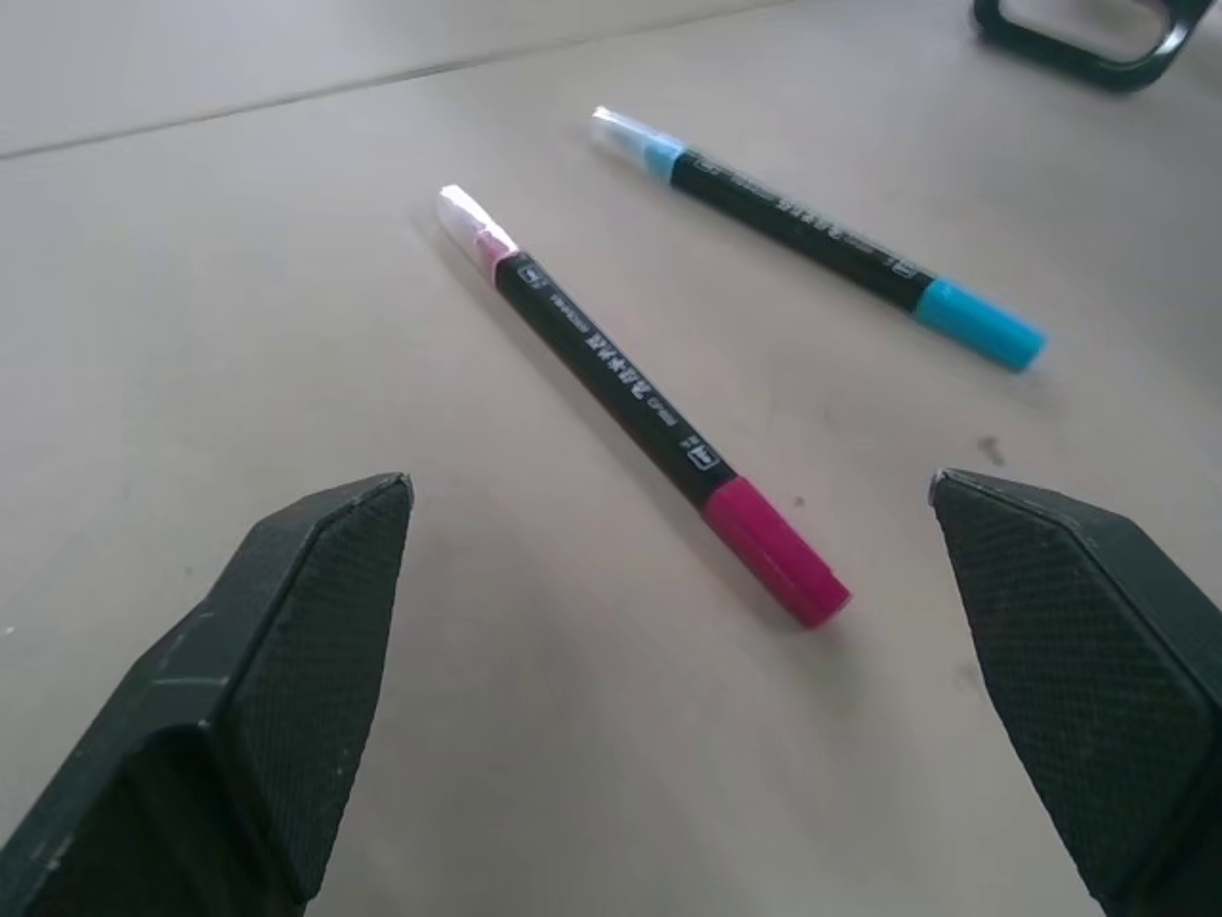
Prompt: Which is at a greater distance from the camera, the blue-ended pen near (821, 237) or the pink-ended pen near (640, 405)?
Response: blue-ended pen

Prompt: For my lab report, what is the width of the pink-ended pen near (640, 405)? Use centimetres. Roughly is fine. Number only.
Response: 1

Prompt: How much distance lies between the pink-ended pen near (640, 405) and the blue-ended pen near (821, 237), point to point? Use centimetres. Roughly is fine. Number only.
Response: 9

